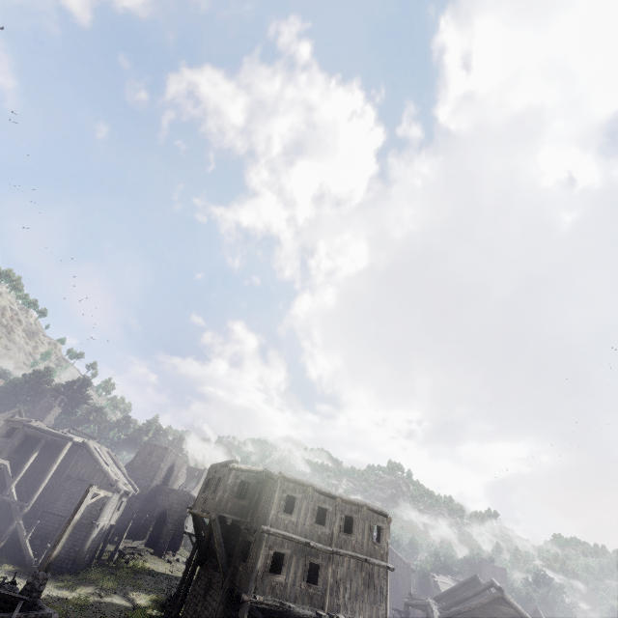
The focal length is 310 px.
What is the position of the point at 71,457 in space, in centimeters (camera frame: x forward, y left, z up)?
(3022, 2318, -1450)

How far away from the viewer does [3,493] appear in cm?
2605

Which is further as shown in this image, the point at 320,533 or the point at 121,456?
the point at 121,456

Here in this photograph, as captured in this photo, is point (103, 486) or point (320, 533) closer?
point (320, 533)

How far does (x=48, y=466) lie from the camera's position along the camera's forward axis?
2944 centimetres

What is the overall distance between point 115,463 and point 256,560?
86.2 ft

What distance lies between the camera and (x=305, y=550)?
1766 centimetres

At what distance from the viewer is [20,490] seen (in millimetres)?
27969

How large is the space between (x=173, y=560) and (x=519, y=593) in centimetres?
5758

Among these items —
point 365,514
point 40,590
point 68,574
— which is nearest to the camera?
point 40,590

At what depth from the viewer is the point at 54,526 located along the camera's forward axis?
88.2ft

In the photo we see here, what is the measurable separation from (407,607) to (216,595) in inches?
963

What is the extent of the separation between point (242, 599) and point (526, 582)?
305ft

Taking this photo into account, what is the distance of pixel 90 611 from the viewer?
66.7 ft

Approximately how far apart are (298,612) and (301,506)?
464 cm

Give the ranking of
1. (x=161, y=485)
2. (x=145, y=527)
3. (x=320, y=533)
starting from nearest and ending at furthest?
(x=320, y=533) < (x=145, y=527) < (x=161, y=485)

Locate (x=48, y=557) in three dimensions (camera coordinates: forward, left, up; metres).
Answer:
(14.30, 12.04, -11.50)

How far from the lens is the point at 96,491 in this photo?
639 inches

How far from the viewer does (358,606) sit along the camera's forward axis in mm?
17812

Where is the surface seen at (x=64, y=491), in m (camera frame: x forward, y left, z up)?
(28.48, 22.56, -16.87)

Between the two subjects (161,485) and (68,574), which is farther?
(161,485)

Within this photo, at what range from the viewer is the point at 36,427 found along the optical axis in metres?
29.2

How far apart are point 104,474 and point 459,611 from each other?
106 ft
